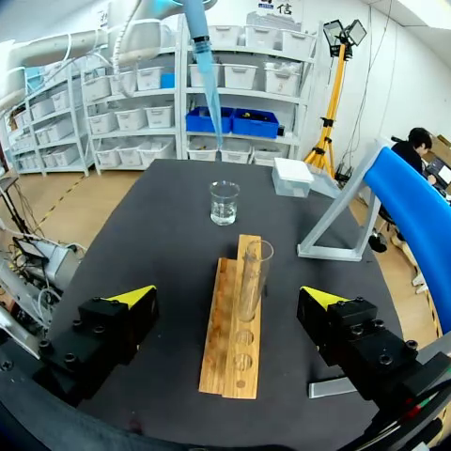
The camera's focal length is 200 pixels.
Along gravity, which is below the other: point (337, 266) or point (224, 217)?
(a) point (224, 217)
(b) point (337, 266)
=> b
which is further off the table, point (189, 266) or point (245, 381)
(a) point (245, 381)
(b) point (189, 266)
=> a
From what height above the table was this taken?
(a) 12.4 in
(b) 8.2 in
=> a
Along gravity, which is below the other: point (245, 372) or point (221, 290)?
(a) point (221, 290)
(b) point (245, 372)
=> a
